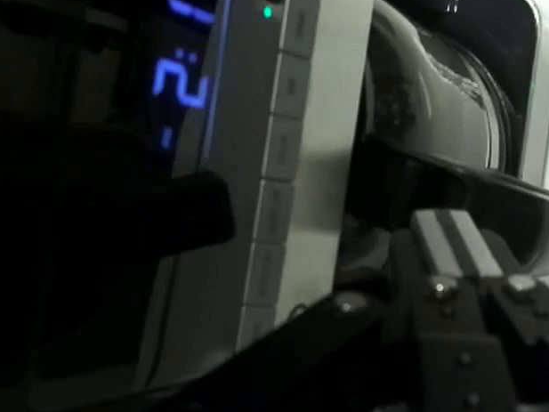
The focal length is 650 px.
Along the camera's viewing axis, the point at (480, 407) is 9 centimeters out.
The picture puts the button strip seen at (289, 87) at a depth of 17 centimeters.
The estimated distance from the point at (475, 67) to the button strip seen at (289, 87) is 21 centimeters.
